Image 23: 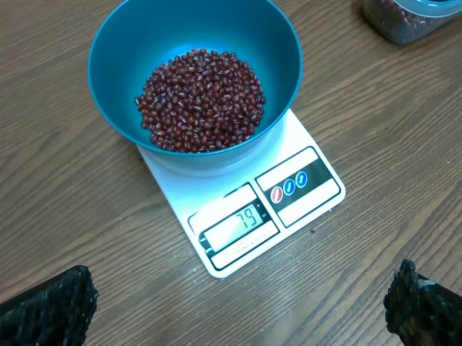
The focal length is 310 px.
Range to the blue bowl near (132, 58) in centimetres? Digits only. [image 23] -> 29.2
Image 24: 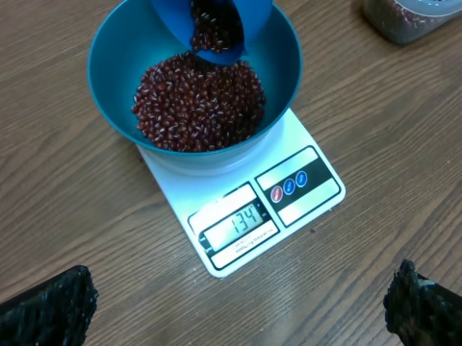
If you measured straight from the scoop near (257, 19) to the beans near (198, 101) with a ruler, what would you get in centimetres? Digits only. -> 8.4
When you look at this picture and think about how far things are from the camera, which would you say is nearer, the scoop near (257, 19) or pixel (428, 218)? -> scoop near (257, 19)
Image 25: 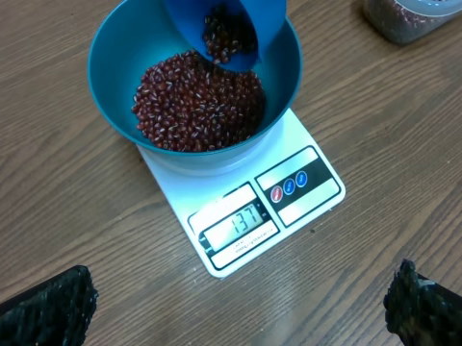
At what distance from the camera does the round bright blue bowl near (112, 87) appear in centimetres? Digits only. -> 26.8
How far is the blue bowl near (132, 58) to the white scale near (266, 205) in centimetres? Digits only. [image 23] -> 18.5
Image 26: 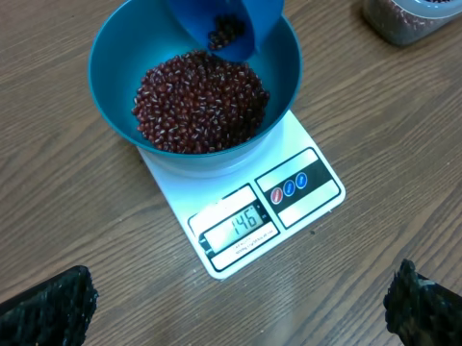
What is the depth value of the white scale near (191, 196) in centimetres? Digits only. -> 29.6
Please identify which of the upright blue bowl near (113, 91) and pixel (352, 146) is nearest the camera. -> upright blue bowl near (113, 91)
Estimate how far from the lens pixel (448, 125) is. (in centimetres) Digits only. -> 33.6
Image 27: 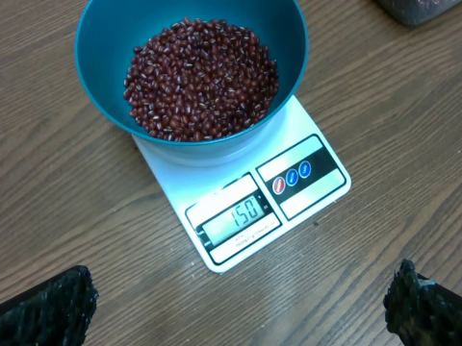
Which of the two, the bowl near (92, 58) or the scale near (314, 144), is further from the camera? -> scale
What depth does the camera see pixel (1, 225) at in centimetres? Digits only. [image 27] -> 29.3
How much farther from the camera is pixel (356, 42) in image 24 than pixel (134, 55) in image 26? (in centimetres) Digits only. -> 8.1
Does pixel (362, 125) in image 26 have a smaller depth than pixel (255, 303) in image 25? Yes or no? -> no
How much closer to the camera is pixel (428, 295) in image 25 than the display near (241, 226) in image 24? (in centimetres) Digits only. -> 21.1
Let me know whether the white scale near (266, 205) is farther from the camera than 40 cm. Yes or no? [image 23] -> no
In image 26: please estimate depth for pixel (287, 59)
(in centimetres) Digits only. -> 27.0
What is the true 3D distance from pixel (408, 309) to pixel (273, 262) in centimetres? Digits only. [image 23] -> 21.1
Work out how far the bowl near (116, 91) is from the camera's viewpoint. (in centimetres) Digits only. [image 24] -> 27.2
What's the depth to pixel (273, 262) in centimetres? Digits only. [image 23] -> 29.2
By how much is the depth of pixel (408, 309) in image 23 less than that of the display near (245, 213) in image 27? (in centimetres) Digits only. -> 18.8
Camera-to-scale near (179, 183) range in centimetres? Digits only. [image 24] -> 29.9
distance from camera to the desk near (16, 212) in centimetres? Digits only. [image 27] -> 29.7
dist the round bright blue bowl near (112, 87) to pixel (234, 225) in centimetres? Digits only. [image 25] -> 16.0
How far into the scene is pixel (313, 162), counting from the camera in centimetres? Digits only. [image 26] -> 30.5
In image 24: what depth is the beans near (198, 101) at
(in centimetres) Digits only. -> 28.1
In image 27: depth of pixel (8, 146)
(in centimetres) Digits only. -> 31.6
